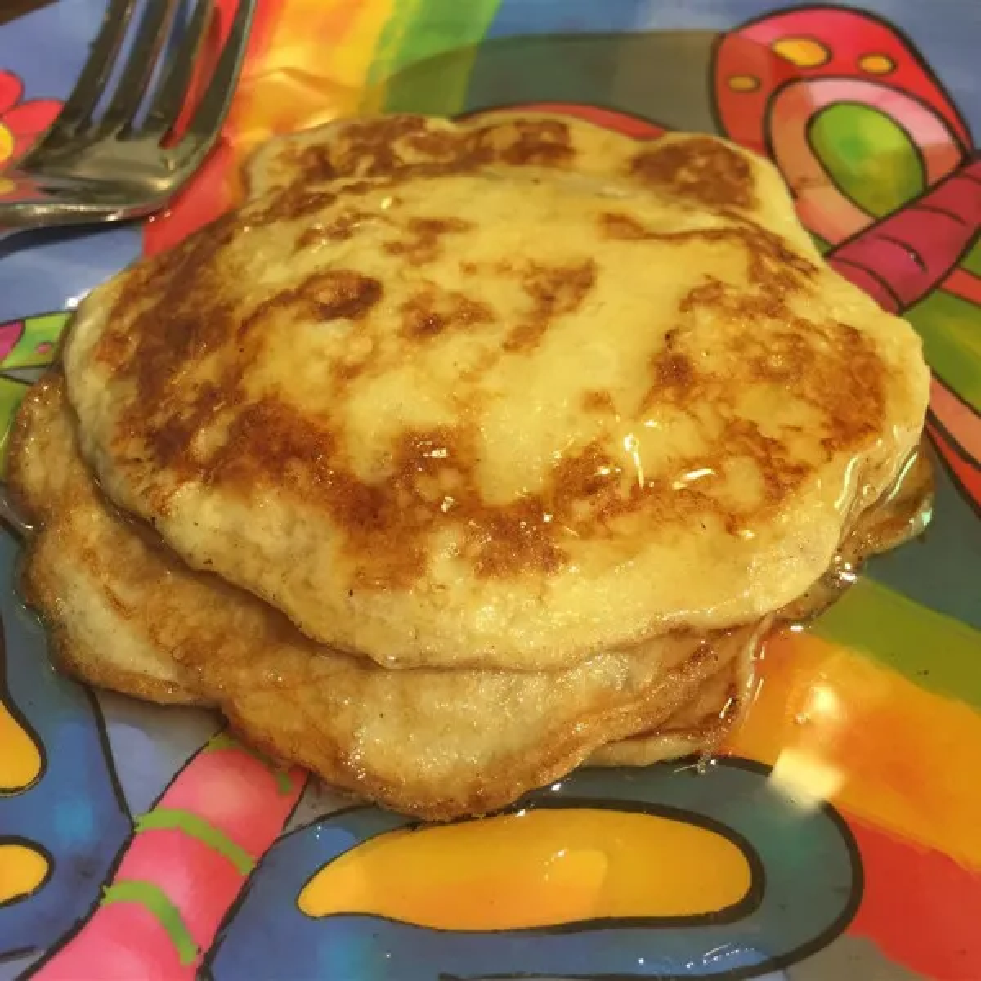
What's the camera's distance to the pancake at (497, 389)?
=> Roughly 22.0 cm.
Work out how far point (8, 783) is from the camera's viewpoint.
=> Roughly 22.0 cm from the viewpoint.
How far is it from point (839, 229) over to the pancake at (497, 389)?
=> It's about 8.3 cm.
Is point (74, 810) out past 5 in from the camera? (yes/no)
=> Yes.
